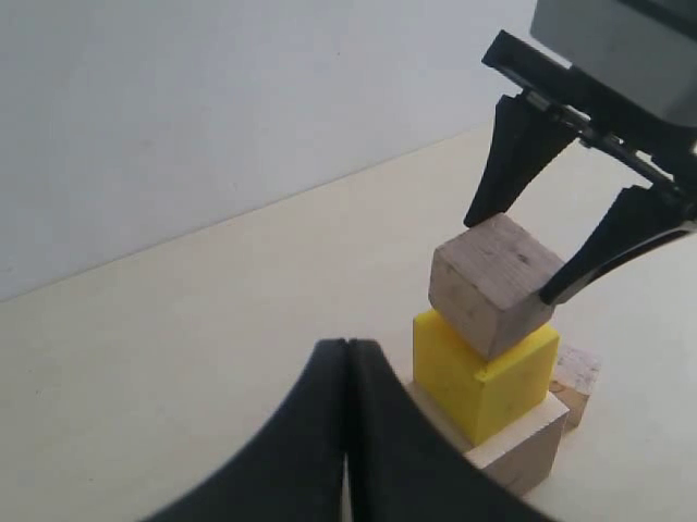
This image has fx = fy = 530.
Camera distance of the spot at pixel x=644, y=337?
Approximately 48.6 centimetres.

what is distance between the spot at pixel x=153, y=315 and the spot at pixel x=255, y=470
Approximately 52.8 centimetres.

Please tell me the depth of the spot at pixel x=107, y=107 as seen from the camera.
Approximately 54.9 centimetres.

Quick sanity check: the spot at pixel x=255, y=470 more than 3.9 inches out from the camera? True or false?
False.

